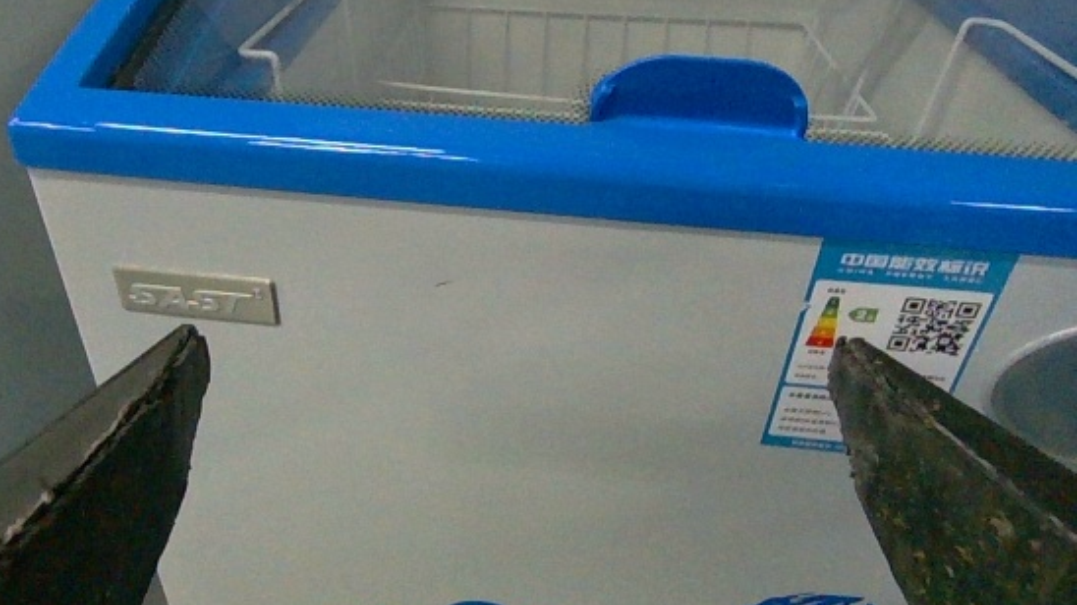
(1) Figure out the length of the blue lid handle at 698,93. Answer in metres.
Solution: It measures roughly 0.074 metres.
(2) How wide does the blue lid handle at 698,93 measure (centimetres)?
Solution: Maybe 2.5 centimetres.
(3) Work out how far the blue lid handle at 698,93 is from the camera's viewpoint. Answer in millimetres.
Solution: 283 millimetres or so.
